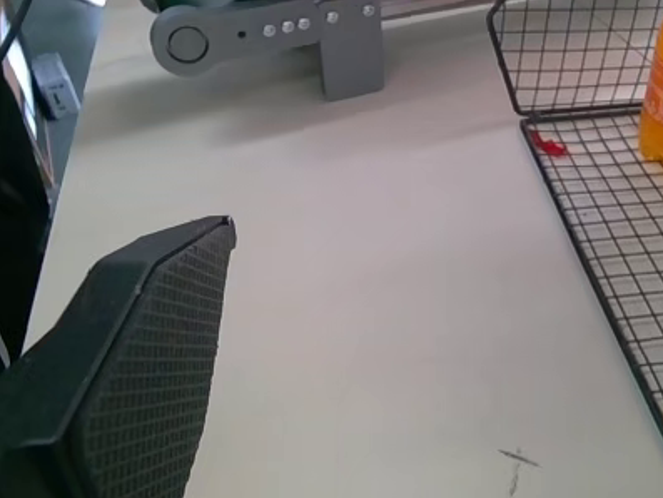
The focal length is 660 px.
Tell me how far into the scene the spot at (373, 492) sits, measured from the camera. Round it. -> 23 centimeters
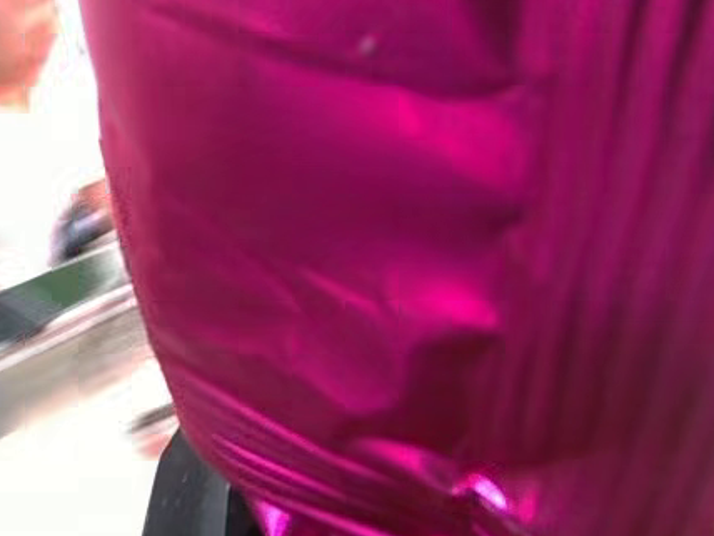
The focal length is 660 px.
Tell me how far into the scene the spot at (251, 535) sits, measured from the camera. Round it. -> 6 centimeters
